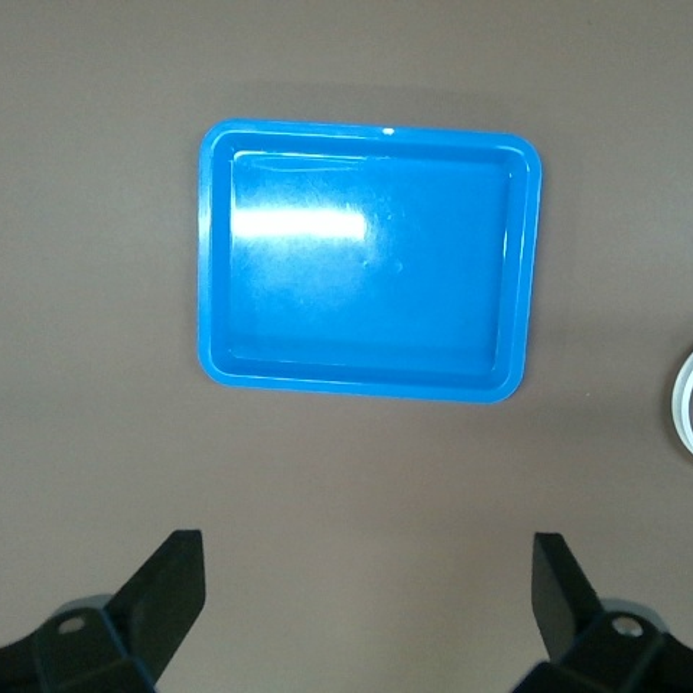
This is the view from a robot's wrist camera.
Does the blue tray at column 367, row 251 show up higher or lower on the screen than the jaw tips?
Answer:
In the photo, the blue tray at column 367, row 251 appears higher than the jaw tips.
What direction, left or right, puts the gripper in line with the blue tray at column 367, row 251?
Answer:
That's left.
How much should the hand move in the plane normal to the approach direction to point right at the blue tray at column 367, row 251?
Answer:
The gripper should go 27 millimeters to the left and 129 millimeters up.
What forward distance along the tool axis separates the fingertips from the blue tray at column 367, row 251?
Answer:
Estimated 427 millimeters.
